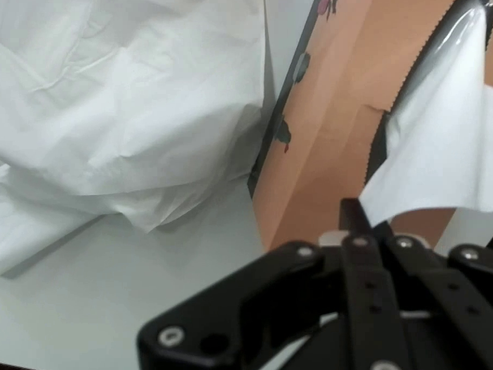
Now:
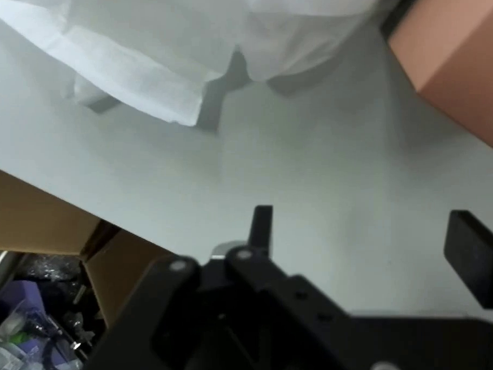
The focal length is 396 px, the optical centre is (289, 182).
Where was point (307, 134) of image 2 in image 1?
[195, 255]
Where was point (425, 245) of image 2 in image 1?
hidden
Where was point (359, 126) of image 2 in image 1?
[234, 242]
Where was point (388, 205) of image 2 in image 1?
hidden
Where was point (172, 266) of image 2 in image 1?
on the gripper
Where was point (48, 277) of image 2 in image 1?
out of view
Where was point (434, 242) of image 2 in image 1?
hidden
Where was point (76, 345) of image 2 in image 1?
out of view
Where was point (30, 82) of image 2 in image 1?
out of view
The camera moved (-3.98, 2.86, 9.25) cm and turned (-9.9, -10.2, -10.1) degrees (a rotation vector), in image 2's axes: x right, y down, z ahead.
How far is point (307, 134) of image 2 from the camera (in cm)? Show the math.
Match in image 1: (195, 255)
Lens distortion: small
With the camera's turn undone = (195, 255) rotated by (9.9, 10.2, 10.1) degrees = (263, 174)
Parallax in x = 263 - 307 = -44 px
Pixels from centre = 263 - 289 = -26 px
Depth = (focal length · move right - pixels from centre · move ahead) / parallax = (396 · (-3.98) - (-26) · 9.25) / (-44) = (-1576.08 - (-240.5)) / (-44) = -1335.58 / (-44) = 30.4 cm
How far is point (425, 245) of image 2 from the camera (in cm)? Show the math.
Match in image 1: hidden, so can't triangulate
Depth by eye ≈ 35.6 cm
